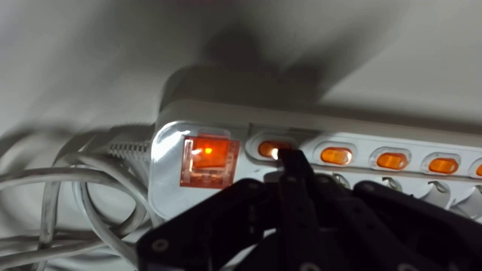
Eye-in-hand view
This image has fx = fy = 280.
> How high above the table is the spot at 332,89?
0.0 cm
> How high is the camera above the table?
18.3 cm
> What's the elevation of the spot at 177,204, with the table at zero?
3.8 cm
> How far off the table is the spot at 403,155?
3.3 cm
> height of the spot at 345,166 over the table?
3.3 cm
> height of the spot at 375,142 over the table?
3.3 cm
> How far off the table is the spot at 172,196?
3.8 cm
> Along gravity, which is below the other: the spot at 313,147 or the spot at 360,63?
The spot at 360,63
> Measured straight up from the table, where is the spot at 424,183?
3.5 cm
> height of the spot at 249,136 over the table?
3.5 cm
